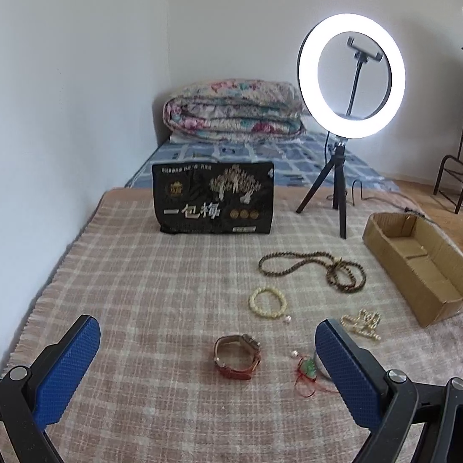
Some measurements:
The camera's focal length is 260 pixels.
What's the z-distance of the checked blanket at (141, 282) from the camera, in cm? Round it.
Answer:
42
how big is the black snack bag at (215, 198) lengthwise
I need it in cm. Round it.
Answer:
24
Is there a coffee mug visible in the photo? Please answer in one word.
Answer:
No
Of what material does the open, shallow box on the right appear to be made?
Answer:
The box appears to be made of brown cardboard.
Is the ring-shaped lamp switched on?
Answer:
Yes, the ring-shaped lamp is glowing brightly.
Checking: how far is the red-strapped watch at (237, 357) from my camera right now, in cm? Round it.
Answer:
31
